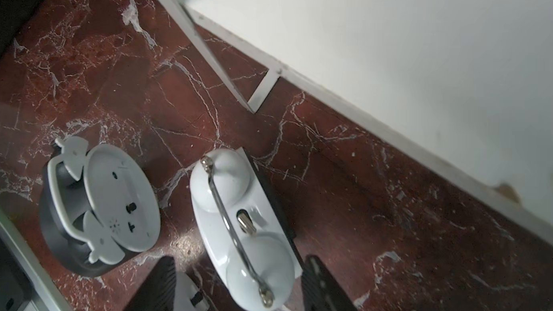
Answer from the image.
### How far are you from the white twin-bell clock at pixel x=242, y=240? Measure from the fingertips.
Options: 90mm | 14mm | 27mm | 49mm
49mm

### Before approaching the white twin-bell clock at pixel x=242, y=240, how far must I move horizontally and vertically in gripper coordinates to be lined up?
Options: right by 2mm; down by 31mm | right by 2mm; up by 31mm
right by 2mm; down by 31mm

